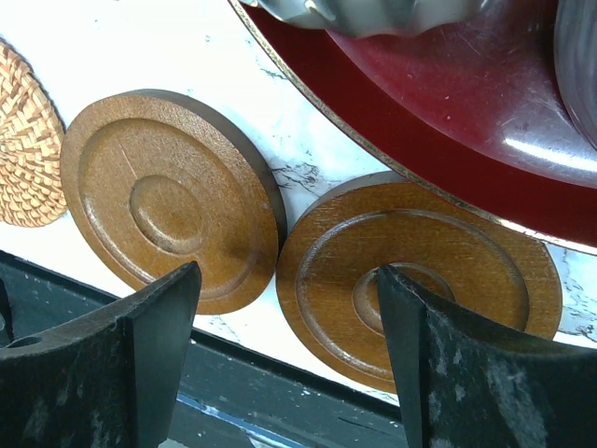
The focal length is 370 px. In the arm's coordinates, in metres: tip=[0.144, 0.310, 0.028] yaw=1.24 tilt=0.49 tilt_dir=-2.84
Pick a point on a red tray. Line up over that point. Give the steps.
Red tray: at (454, 105)
Spot straight below the gripper: (292, 265)
Offset right in the image ≈ 0.054 m
Offset up in the image ≈ 0.066 m
Image right, in the arm's axes = (cos(yaw), sin(yaw)) = (cos(1.24), sin(1.24)) = (0.325, 0.946)
Image up, in the arm's axes = (-sin(yaw), cos(yaw)) = (-0.946, 0.325)
Move = offset right * image right + offset up * image up = 0.054 * (0.325, 0.946) + 0.066 * (-0.946, 0.325) = (-0.045, 0.073) m
Target = tip + move = (0.144, 0.310) + (-0.045, 0.073) = (0.099, 0.383) m
Length of the move = sqrt((-0.045)^2 + 0.073^2) = 0.086 m
Lined up already (within 0.02 m)? 0.086 >= 0.02, so no
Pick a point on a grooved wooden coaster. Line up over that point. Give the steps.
Grooved wooden coaster: at (169, 187)
Spot straight below the gripper: (292, 265)
Offset right in the image ≈ -0.056 m
Offset up in the image ≈ 0.030 m
Image right, in the arm's axes = (cos(yaw), sin(yaw)) = (cos(1.24), sin(1.24)) = (0.325, 0.946)
Image up, in the arm's axes = (-sin(yaw), cos(yaw)) = (-0.946, 0.325)
Move = offset right * image right + offset up * image up = -0.056 * (0.325, 0.946) + 0.030 * (-0.946, 0.325) = (-0.047, -0.043) m
Target = tip + move = (0.144, 0.310) + (-0.047, -0.043) = (0.097, 0.267) m
Length of the move = sqrt((-0.047)^2 + (-0.043)^2) = 0.064 m
Lined up already (within 0.02 m)? 0.064 >= 0.02, so no
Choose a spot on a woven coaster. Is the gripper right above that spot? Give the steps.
Woven coaster: at (32, 133)
Spot straight below the gripper: (292, 265)
Offset right in the image ≈ -0.125 m
Offset up in the image ≈ 0.050 m
Image right, in the arm's axes = (cos(yaw), sin(yaw)) = (cos(1.24), sin(1.24)) = (0.325, 0.946)
Image up, in the arm's axes = (-sin(yaw), cos(yaw)) = (-0.946, 0.325)
Move = offset right * image right + offset up * image up = -0.125 * (0.325, 0.946) + 0.050 * (-0.946, 0.325) = (-0.088, -0.102) m
Target = tip + move = (0.144, 0.310) + (-0.088, -0.102) = (0.056, 0.208) m
Length of the move = sqrt((-0.088)^2 + (-0.102)^2) = 0.135 m
Lined up (within 0.02 m)? 0.135 >= 0.02, so no
